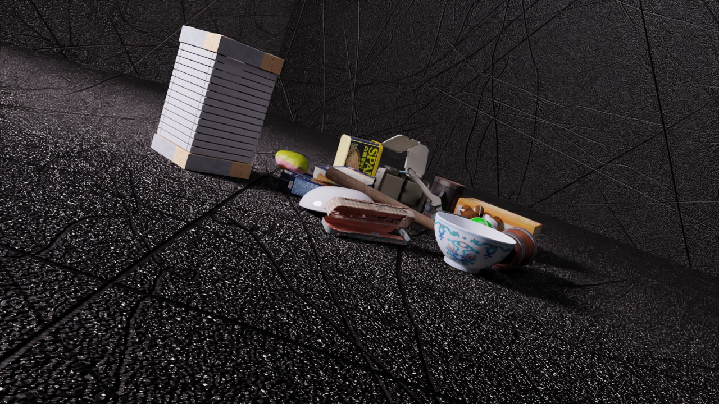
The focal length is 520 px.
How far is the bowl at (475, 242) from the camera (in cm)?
90.1
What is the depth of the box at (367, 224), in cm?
87.3
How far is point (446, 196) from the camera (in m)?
1.261
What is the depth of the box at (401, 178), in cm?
123.2
